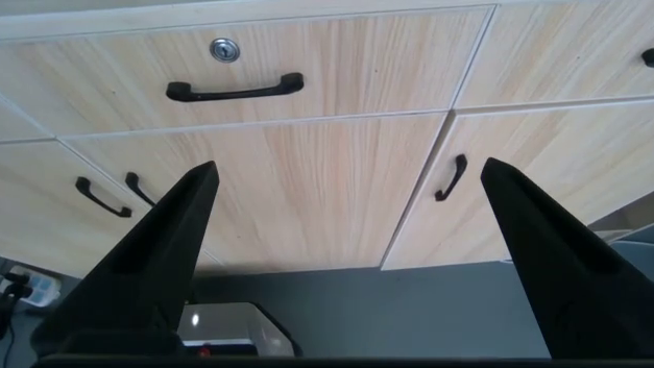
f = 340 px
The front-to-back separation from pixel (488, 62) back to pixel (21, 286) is 68.8 cm.
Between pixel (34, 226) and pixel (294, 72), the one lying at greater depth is pixel (34, 226).
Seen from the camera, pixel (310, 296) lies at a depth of 102.3 cm.
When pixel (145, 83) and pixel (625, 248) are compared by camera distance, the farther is pixel (625, 248).
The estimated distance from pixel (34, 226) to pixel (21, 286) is 58.0 cm.
